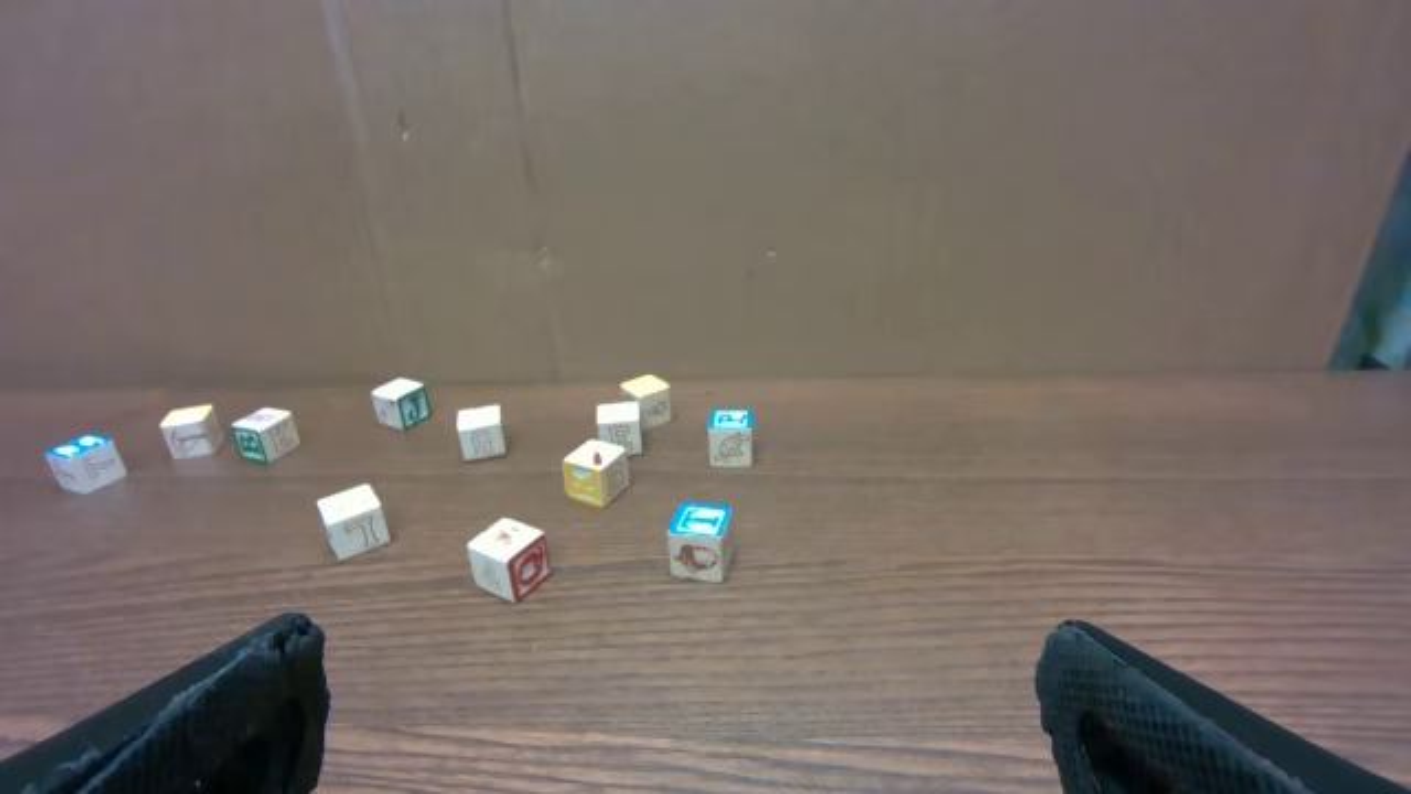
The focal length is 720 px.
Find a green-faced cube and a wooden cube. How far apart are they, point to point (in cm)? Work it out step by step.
Green-faced cube: at (400, 398), depth ≈ 56.7 cm
Wooden cube: at (508, 550), depth ≈ 37.9 cm
Offset across the image ≈ 15.8 cm
Depth offset = 56.7 − 37.9 = 18.8 cm
Total distance = √(offset across the image² + depth offset²) = √(15.8² + 18.8²) = 24.6 cm
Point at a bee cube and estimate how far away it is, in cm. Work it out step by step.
Pixel: (697, 537)
Edge pixels: (699, 503), (699, 578)
Span in pixels = 578 − 503 = 75 px
True span ≈ 4.1 cm
Depth = focal length × true span ÷ span in pixels = 720 × 4.1 ÷ 75 = 39.4 cm
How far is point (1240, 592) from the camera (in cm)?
36.1
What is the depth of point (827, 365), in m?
0.631
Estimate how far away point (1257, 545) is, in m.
0.395
